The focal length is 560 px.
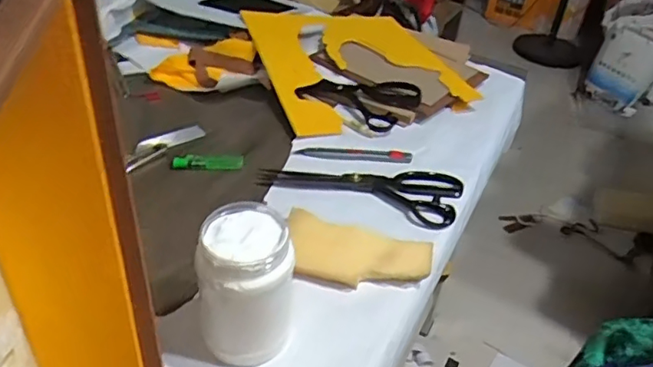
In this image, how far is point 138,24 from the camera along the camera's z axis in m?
0.955

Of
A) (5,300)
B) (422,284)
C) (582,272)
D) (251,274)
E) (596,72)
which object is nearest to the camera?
(5,300)

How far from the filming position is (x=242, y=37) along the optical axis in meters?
0.888

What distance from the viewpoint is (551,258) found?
165.5 cm

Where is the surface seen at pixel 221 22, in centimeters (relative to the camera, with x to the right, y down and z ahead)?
(-17.2, -26.3, 91.7)

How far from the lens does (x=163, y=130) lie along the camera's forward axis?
75.3 centimetres

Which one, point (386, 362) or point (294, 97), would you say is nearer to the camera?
point (386, 362)

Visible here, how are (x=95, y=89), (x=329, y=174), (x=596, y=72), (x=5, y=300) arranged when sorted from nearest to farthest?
(x=95, y=89) < (x=5, y=300) < (x=329, y=174) < (x=596, y=72)

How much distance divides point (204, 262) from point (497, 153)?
1.668 ft

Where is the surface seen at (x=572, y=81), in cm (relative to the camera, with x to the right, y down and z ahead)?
(103.3, -42.6, 229.4)

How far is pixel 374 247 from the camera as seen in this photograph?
1.907 ft

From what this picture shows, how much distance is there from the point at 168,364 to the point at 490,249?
1.317 m

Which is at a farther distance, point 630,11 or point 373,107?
point 630,11

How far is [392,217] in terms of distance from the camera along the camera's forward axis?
65.6cm

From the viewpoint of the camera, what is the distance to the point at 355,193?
66.9cm

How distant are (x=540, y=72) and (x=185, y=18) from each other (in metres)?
1.939

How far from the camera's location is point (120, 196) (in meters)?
0.307

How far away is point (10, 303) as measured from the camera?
32.8 cm

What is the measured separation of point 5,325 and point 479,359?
4.012 feet

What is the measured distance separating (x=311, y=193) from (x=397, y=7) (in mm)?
652

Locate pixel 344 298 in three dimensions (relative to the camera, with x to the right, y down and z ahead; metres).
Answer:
(0.018, 0.114, 0.558)

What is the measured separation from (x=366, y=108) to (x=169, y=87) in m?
0.294

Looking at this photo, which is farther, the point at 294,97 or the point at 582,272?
the point at 582,272
